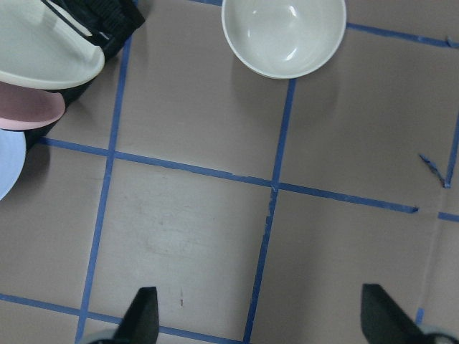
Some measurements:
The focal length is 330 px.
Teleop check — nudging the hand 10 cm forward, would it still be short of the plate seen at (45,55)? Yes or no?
Yes.
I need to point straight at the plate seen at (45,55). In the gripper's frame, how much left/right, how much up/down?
Left by 25.1 cm and up by 17.9 cm.
